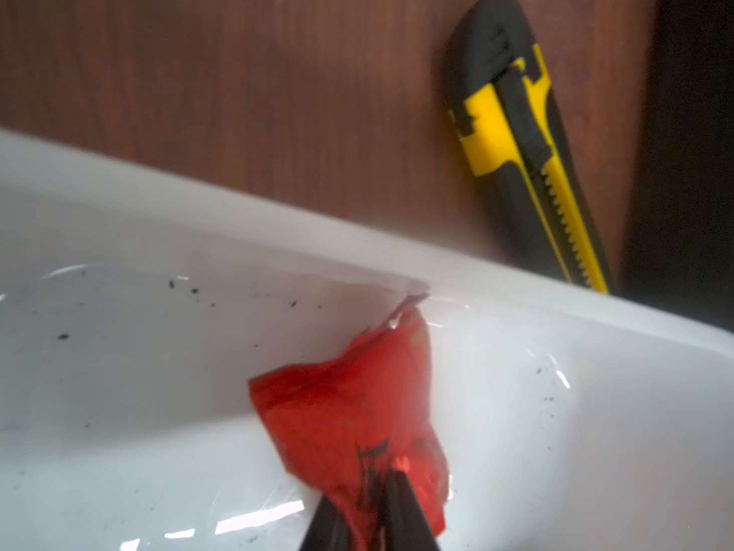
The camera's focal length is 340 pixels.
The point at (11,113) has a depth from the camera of 0.091 metres.
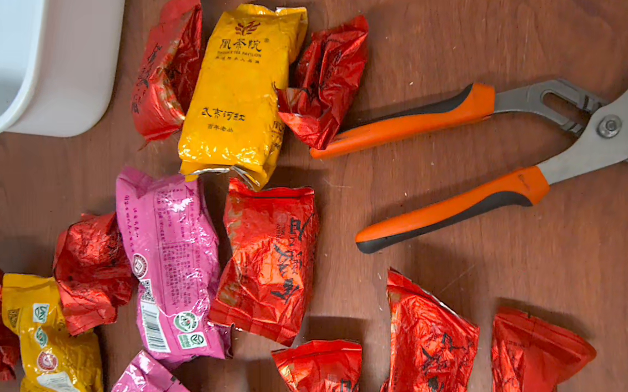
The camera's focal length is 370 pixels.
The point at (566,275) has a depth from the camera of 0.183 metres.
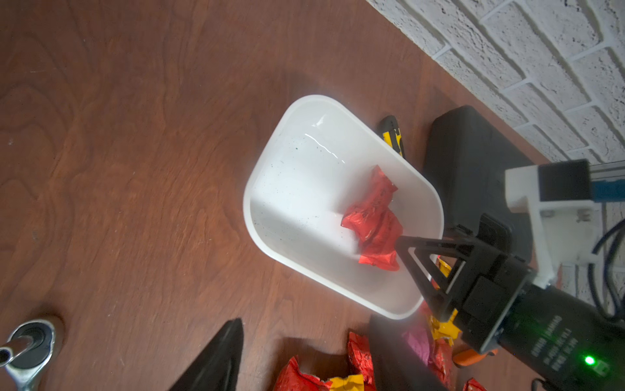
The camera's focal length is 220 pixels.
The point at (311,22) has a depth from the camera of 0.309 metres.
